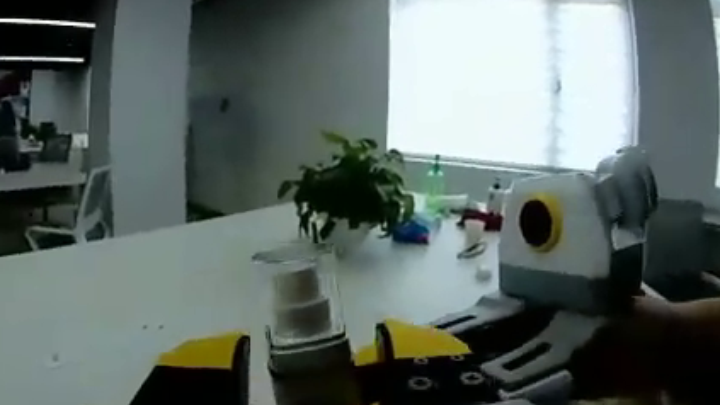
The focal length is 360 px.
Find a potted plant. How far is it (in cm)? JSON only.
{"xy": [351, 194], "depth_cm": 100.1}
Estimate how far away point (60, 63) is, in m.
4.837
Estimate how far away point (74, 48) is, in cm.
483.8
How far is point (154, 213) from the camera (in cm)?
294.2
